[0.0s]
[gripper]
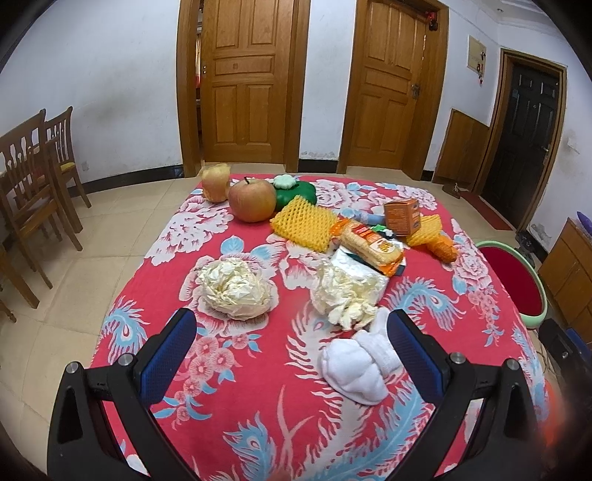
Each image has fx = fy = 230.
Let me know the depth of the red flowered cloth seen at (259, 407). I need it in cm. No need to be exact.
About 15 centimeters.
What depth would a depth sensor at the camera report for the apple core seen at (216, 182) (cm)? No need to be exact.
The depth is 35 centimeters.
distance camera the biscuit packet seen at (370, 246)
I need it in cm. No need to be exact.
Somewhere near 25 centimeters.
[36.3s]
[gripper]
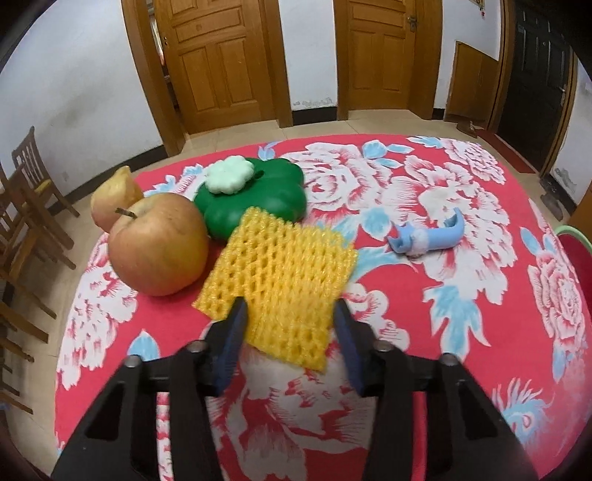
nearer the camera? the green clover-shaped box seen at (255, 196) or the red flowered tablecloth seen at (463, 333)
Pretty sure it's the red flowered tablecloth.
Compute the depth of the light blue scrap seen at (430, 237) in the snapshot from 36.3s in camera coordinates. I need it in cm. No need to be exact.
Somewhere near 13 centimeters.
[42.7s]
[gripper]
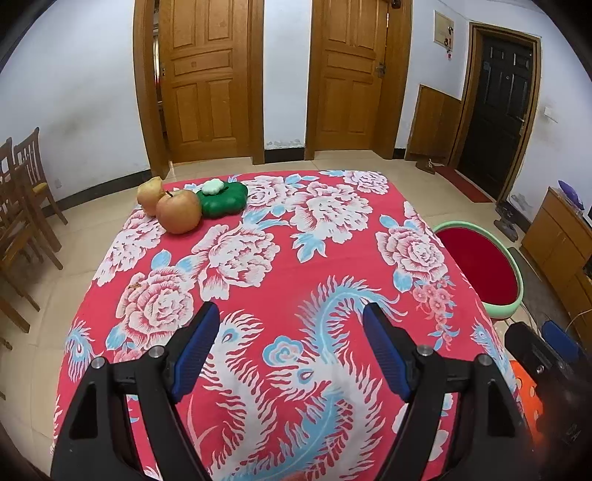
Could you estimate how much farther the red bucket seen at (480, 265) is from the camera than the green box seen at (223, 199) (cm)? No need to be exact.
5 centimeters, approximately.
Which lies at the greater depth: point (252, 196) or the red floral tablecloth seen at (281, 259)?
Point (252, 196) is deeper.
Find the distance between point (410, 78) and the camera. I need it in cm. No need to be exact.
It's roughly 153 centimeters from the lens.
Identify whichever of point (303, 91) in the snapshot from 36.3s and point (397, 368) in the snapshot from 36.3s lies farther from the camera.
Looks like point (303, 91) in the snapshot from 36.3s.
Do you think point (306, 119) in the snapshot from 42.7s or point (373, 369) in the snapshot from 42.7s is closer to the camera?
Should be point (373, 369) in the snapshot from 42.7s.
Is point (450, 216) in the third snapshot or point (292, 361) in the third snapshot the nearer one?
point (292, 361) in the third snapshot
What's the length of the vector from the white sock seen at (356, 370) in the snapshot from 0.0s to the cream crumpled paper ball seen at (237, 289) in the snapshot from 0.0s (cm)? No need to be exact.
Somewhere around 12 centimeters.
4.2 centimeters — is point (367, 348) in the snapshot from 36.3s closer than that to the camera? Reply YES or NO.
NO.
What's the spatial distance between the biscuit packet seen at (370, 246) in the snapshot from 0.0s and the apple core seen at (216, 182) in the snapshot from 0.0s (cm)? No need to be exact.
Somewhere around 26 centimeters.
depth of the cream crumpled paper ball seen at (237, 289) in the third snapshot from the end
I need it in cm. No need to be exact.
It's about 19 centimeters away.
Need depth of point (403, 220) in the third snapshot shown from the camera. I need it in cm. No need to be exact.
I'd estimate 36 centimeters.
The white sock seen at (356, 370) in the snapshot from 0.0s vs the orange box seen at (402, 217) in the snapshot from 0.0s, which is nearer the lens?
The white sock is in front.
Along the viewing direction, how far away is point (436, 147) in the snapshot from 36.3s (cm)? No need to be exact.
About 24 centimeters.
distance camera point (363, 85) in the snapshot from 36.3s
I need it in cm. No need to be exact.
Looks like 153 centimeters.
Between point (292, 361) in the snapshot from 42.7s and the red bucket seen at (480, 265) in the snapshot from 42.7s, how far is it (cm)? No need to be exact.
Around 49 centimeters, point to point.
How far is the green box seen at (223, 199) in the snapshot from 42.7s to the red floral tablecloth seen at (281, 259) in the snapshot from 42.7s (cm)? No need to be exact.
~14 centimeters
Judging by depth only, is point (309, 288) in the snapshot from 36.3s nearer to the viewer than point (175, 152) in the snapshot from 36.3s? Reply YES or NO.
YES.
